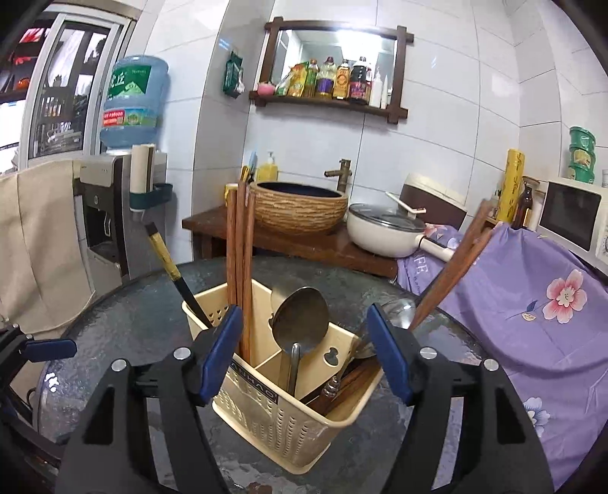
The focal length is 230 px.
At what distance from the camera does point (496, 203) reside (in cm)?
86.7

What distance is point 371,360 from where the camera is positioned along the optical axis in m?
0.14

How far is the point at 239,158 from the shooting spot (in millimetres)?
1141

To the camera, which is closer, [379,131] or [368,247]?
[368,247]

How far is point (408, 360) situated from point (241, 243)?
0.16m

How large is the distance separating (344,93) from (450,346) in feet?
3.39

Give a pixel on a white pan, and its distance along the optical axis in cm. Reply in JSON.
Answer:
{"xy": [384, 228], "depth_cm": 68.1}

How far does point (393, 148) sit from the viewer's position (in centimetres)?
100.1

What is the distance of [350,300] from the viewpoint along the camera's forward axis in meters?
0.49

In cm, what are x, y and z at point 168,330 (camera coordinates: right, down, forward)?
(-22.0, 13.7, 31.5)

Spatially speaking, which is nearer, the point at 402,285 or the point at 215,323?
the point at 215,323

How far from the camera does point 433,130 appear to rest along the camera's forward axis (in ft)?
3.01

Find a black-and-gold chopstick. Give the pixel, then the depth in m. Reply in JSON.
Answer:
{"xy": [167, 262], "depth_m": 0.131}

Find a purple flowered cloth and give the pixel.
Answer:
(540, 304)

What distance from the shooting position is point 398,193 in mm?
1065

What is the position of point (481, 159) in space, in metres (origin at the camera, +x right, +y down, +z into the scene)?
(0.917, -0.444, 0.888)

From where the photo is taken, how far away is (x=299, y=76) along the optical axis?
2.946ft

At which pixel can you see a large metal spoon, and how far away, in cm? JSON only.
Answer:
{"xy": [300, 327], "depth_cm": 15.1}

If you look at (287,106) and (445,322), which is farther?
(287,106)

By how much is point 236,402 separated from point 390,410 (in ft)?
0.68

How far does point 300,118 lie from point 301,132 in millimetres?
78
